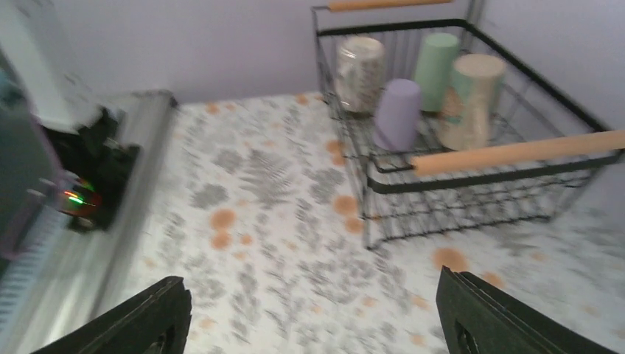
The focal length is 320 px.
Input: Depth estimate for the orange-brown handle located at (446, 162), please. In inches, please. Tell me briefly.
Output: The depth is 11.4 inches.
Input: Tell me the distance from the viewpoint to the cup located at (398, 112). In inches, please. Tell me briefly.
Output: Estimated at 20.2 inches.
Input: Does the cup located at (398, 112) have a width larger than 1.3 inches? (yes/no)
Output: yes
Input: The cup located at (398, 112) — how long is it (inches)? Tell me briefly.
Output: Around 4.7 inches long.
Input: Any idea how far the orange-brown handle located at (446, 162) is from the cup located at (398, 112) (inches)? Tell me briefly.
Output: Best guess: 9.6 inches.
